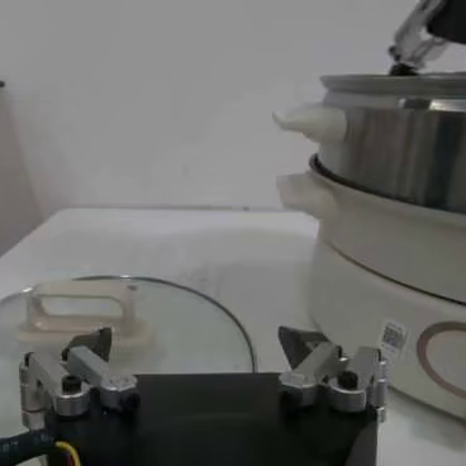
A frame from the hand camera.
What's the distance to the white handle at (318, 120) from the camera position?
approximately 30.6 cm
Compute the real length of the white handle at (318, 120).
approximately 5.1 cm
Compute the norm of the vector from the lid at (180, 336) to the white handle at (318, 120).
approximately 21.7 cm
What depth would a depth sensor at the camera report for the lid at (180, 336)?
approximately 38.2 cm
